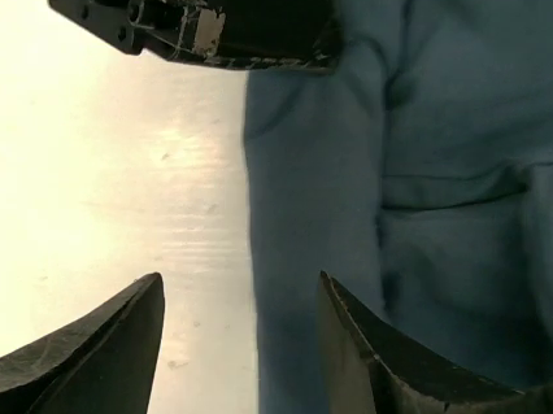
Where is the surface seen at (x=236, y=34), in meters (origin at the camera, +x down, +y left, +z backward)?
(-0.050, 0.012, -0.150)

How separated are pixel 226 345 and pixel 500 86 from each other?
15.7cm

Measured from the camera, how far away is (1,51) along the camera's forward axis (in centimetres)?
25.9

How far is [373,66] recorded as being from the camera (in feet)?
0.643

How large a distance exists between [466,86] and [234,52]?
97 millimetres

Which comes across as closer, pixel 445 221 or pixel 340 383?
pixel 340 383

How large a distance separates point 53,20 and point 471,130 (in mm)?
203

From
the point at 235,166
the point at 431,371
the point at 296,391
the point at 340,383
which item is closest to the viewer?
the point at 431,371

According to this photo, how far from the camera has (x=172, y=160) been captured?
239 mm

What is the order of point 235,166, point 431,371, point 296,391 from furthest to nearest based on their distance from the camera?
point 235,166
point 296,391
point 431,371

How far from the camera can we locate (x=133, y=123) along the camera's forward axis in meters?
0.243

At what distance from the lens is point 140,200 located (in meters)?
0.242

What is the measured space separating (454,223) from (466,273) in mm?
19

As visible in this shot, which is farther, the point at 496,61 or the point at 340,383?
the point at 496,61

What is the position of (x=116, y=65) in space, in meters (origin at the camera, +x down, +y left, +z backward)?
(-0.068, 0.077, -0.244)

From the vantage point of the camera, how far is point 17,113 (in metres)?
0.257

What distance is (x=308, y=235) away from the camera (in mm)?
196

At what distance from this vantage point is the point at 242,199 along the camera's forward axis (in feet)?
0.759

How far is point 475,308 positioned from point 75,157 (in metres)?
0.194

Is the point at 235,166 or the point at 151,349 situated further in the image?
the point at 235,166

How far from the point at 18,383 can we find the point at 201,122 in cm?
17.7

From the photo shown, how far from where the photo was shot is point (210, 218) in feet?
0.769

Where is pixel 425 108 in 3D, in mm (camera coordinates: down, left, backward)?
(-38, -57, -202)
